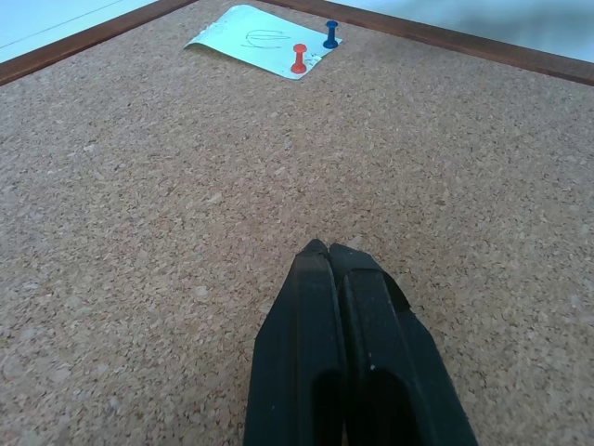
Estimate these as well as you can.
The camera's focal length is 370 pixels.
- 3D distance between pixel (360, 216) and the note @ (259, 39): 5.3 inches
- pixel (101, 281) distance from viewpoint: 4.2 inches
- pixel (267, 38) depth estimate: 7.9 inches
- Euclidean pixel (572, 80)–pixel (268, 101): 5.7 inches
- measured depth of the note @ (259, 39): 7.9 inches
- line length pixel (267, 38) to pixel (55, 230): 5.9 inches
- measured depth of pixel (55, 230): 4.6 inches
